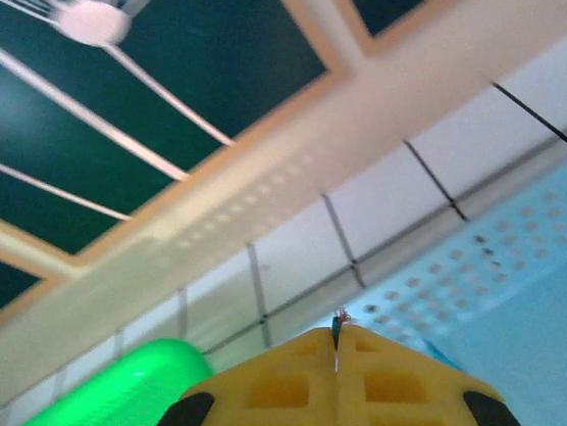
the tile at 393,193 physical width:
9.2 cm.
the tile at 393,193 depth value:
37.7 cm.
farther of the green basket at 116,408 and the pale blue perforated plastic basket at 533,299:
The green basket.
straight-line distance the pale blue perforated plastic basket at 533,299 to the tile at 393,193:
15.6 cm.
